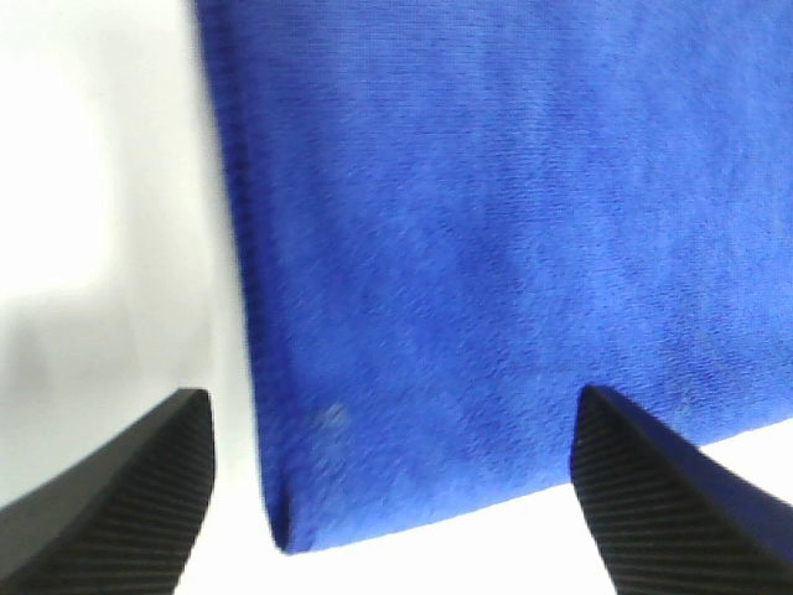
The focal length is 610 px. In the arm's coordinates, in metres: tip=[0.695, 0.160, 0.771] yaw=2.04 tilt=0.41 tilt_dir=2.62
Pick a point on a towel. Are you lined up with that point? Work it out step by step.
Towel: pixel (496, 248)
Spot straight below the gripper: (341, 375)
Gap right in the picture ≈ 0.045 m
Gap up in the picture ≈ 0.031 m
Picture right, in the arm's axes = (cos(yaw), sin(yaw)) = (cos(2.04), sin(2.04)) = (-0.452, 0.892)
Picture up, in the arm's axes = (-sin(yaw), cos(yaw)) = (-0.892, -0.452)
Move = gap right × picture right + gap up × picture up = 0.045 × (-0.452, 0.892) + 0.031 × (-0.892, -0.452) = (-0.048, 0.026) m
Goal = tip + move = (0.695, 0.160) + (-0.048, 0.026) = (0.647, 0.186) m
Length of the move = √((-0.048)² + 0.026²) = 0.055 m
Lined up (within 0.02 m)? 0.055 ≥ 0.02, so no
